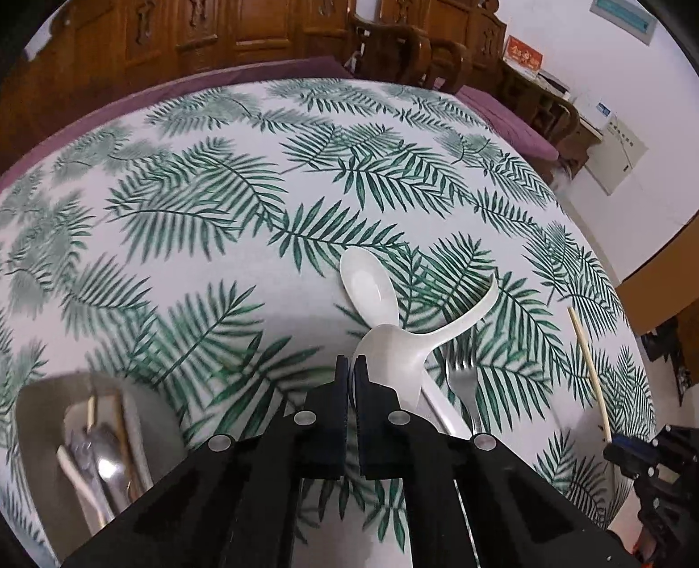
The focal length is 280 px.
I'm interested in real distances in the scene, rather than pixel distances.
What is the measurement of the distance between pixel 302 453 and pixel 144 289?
17.8cm

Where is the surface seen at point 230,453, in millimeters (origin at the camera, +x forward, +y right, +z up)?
(60, -33, -47)

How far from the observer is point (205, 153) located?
24.9 centimetres

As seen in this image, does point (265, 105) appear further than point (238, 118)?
Yes

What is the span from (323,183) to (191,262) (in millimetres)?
139

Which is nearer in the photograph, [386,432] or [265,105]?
[386,432]

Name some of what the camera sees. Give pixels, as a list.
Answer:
- white panel (613, 148)
- red sign (523, 58)
- teal wall plaque (626, 11)

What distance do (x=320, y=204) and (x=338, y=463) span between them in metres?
0.208

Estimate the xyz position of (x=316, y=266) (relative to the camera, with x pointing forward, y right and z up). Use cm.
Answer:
(20.0, -2.4, 1.3)

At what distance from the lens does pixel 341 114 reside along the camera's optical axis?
335mm

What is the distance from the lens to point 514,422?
0.531 feet

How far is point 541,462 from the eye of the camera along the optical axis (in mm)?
145

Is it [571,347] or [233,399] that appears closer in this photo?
[233,399]

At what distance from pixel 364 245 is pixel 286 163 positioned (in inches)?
4.92

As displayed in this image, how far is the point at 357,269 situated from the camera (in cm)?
19.4

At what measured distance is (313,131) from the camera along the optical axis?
299 millimetres

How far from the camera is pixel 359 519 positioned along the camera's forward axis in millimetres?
118

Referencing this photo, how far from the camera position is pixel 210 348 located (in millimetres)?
156
